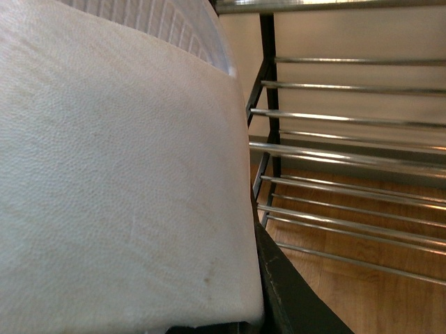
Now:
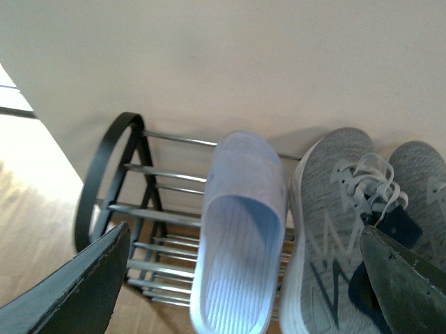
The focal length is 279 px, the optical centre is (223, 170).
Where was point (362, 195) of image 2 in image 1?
out of view
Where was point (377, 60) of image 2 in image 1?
out of view
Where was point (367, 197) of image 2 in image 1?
out of view
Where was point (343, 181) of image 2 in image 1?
out of view
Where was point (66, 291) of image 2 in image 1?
on the gripper
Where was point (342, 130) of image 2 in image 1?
out of view
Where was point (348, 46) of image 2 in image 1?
out of view
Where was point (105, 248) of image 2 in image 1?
on the gripper
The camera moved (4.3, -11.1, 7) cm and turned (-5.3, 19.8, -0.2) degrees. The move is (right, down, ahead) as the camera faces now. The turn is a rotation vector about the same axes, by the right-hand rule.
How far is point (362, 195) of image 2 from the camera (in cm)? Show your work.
Same point in image 1: out of view, so can't triangulate
Estimated depth: about 26.6 cm
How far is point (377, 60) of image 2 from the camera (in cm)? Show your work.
Same point in image 1: out of view, so can't triangulate
Estimated depth: about 29.4 cm
